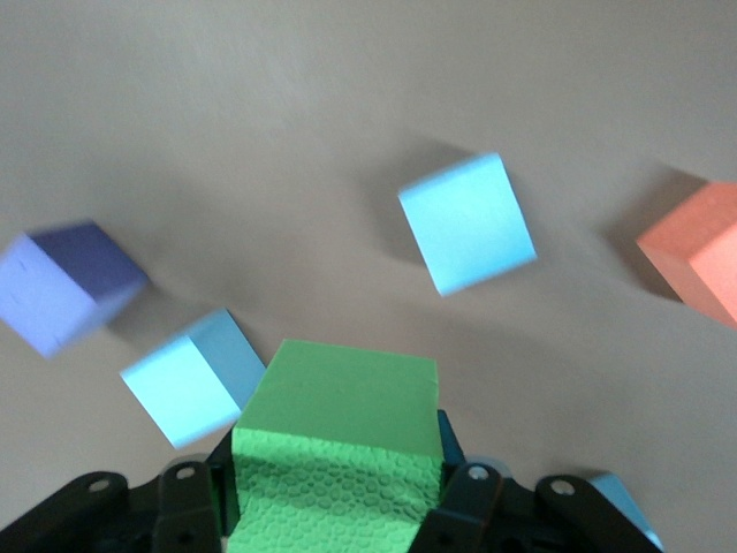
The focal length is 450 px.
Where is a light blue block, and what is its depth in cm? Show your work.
Position in the image: (464, 216)
Opposite edges: (446, 170), (489, 277)
Apparent size = sqrt((489 - 446)^2 + (277 - 170)^2) = 115 px
Actual size ≈ 6.6 cm
Depth = focal length * actual size / apparent size = 450 * 6.6 / 115 = 25.8 cm
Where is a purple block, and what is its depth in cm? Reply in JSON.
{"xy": [67, 279], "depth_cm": 27.9}
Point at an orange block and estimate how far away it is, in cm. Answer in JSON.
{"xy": [689, 247], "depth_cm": 25.8}
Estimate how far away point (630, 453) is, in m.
0.352
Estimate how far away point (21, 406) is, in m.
0.377
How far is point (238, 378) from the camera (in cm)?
31.2
